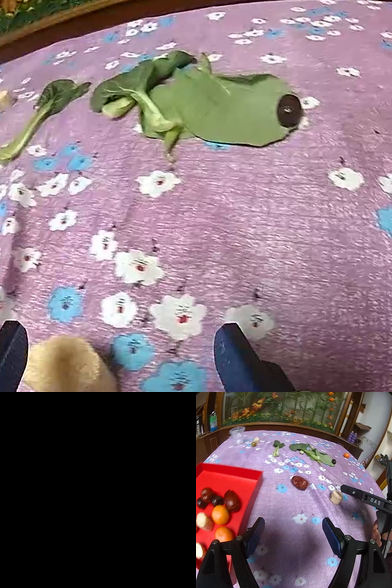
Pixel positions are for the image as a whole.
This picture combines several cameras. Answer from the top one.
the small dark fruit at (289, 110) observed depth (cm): 24
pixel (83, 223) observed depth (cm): 21
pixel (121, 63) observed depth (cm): 41
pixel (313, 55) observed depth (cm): 34
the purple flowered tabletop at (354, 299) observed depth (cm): 14
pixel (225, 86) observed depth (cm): 30
